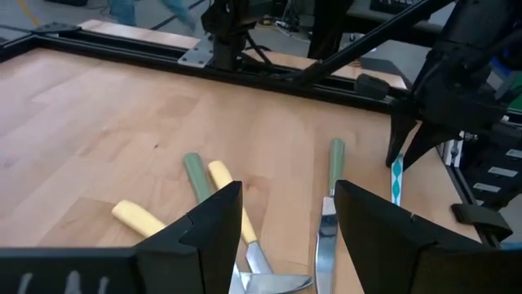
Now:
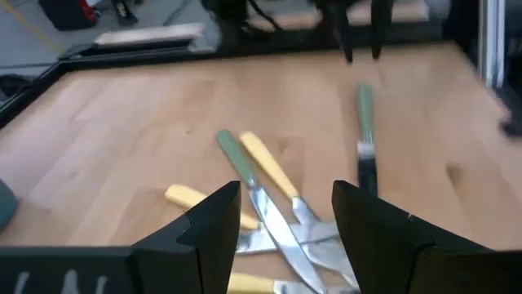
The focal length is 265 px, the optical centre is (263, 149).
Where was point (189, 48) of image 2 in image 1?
[179, 60]
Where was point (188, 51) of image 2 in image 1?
[177, 63]
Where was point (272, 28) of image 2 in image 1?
[264, 64]
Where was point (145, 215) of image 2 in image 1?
[83, 229]
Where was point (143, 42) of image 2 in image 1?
[131, 41]
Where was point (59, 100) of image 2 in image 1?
[18, 75]
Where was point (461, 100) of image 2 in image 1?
[421, 177]
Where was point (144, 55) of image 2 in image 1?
[129, 54]
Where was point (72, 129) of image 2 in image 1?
[23, 111]
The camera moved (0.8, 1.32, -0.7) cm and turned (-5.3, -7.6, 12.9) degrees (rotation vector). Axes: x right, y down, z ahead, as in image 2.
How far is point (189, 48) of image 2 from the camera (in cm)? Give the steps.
Match in image 1: (179, 60)
Lens distortion: small
Without the rotation = (179, 60) rotated by (5.3, 7.6, -12.9) degrees = (194, 53)
Shift in x = 194 − 189 = 5 px, too small to triangulate
Estimated depth ≈ 49.1 cm
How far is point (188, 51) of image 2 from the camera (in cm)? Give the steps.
Match in image 1: (177, 63)
Lens distortion: small
Without the rotation = (177, 63) rotated by (5.3, 7.6, -12.9) degrees = (193, 57)
Shift in y = 57 − 51 = 6 px, too small to triangulate
Estimated depth ≈ 48.9 cm
